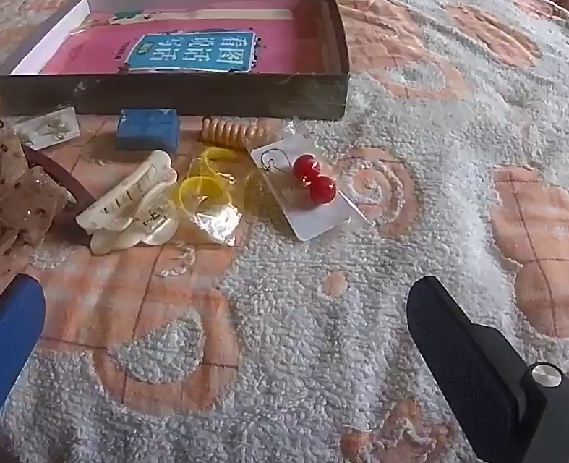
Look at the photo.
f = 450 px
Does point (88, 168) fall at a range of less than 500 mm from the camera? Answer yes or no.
Yes
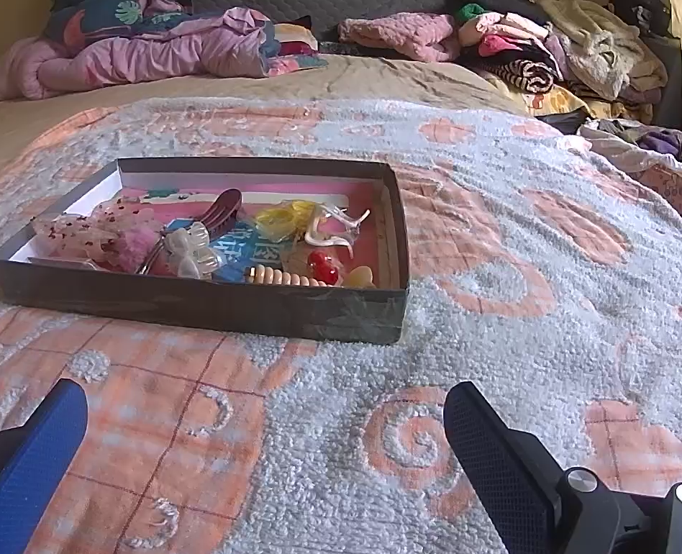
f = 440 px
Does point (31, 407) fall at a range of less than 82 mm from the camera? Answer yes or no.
No
